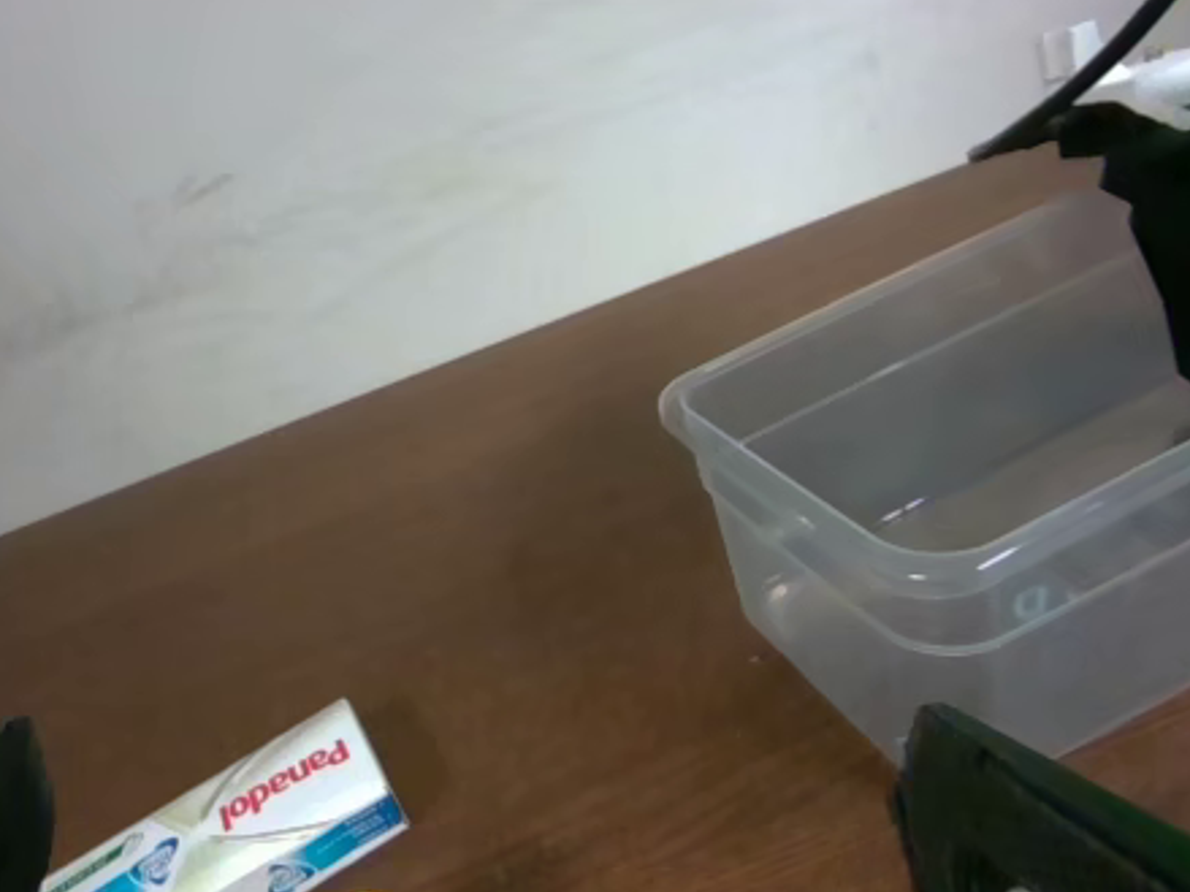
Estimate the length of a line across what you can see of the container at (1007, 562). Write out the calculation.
Physical span ≈ 15.6 cm
Edges: (936, 259), (1149, 707)
Span in pixels = √((1149 − 936)² + (707 − 259)²) = 496 px
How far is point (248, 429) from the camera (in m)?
0.627
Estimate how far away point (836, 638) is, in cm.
26.2
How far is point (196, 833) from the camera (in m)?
0.291
